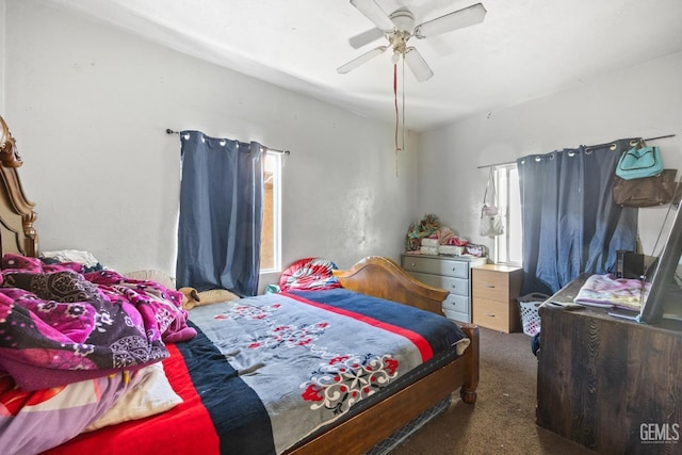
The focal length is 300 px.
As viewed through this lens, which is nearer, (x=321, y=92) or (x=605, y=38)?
(x=605, y=38)

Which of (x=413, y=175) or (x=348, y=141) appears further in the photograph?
(x=413, y=175)

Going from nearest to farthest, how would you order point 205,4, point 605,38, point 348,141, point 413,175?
point 205,4
point 605,38
point 348,141
point 413,175

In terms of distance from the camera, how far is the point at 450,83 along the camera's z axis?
9.71 ft

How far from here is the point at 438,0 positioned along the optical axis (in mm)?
1832

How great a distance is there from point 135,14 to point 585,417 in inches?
143

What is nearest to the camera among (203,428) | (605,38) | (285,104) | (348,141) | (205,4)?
(203,428)

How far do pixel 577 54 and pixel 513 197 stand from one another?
158 centimetres

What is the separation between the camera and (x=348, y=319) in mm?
1906

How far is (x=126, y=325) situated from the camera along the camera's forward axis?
3.58 ft

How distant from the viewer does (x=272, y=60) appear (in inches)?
100

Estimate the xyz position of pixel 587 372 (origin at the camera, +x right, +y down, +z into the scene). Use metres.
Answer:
(1.29, 0.76, 1.55)

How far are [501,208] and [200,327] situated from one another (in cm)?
351

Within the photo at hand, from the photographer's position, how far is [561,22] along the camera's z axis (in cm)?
205

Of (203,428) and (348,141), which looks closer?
(203,428)

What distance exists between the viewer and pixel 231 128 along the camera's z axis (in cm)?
272

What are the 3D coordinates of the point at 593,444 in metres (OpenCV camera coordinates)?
(1.29, 1.11, 1.52)

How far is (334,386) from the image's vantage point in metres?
1.21

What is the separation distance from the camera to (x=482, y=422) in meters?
1.74

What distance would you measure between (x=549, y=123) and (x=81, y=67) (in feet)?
13.7

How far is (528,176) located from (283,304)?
2964 millimetres

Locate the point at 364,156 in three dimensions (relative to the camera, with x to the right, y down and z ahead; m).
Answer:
(0.31, -0.93, 3.86)

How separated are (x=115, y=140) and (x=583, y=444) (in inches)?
136
